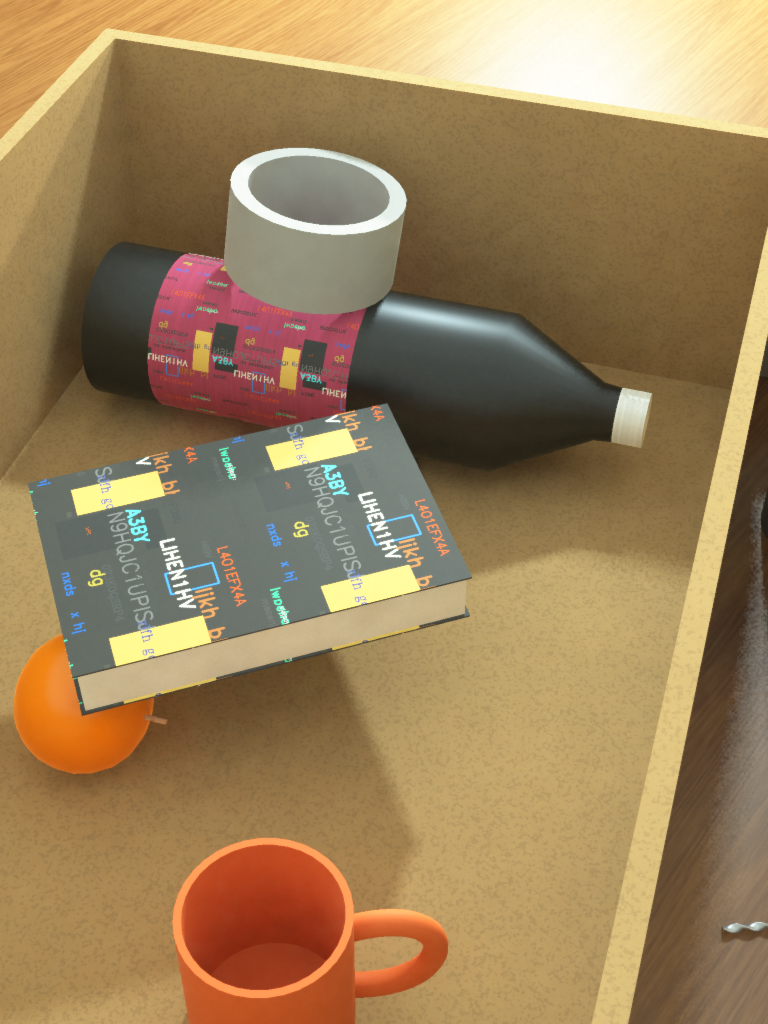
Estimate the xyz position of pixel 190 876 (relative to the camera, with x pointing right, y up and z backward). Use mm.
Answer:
(-73, -138, -570)

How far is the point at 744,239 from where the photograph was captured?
2.726 feet

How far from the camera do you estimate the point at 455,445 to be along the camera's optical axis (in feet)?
2.65

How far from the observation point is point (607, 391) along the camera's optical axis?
806 millimetres

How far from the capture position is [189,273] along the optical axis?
0.83 meters

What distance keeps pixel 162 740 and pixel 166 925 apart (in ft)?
0.32

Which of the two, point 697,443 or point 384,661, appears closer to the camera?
point 384,661

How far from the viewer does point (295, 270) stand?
78.1 centimetres

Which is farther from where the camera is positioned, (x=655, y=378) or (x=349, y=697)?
(x=655, y=378)

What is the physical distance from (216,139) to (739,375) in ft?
1.27

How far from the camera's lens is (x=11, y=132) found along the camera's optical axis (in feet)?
2.58

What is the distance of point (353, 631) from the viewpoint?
2.172ft

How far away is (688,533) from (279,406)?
0.23 m

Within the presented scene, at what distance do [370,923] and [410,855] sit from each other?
10.1cm

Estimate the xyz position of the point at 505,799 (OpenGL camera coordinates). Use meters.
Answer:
(0.055, -0.131, -0.688)

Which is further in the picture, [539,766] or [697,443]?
[697,443]

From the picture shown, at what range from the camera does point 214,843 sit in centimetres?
67.0
